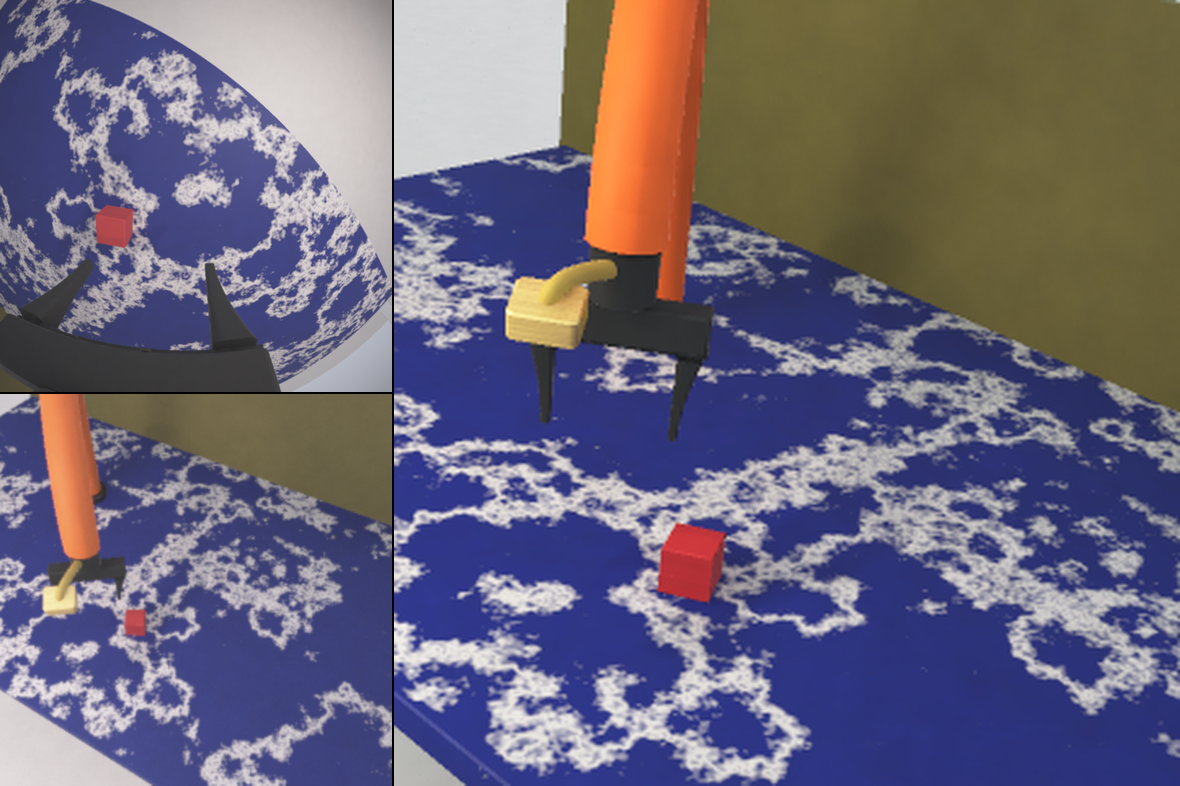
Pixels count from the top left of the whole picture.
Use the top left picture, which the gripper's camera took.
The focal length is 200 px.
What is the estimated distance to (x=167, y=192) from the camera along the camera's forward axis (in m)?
0.266

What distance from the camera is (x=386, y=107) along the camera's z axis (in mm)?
894

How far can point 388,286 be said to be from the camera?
0.378m

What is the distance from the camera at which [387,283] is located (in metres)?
0.372

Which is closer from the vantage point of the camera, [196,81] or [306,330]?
[196,81]

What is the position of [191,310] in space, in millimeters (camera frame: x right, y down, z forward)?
(-9, 219, 332)

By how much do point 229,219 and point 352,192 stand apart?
1.318m

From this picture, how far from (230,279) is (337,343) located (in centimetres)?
62.4

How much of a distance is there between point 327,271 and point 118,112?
18.66 inches

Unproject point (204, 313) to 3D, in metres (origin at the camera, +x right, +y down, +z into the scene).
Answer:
(0.017, 0.228, 0.335)

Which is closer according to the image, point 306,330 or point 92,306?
point 92,306

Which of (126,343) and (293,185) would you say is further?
(126,343)

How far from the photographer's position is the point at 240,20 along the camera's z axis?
30.26 inches

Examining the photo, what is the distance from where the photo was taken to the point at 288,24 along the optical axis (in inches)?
30.15

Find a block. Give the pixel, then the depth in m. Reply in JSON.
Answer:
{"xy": [114, 226], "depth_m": 0.233}

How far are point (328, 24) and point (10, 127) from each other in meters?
1.690

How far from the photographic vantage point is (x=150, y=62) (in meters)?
0.216

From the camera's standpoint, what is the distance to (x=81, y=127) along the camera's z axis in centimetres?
23.6
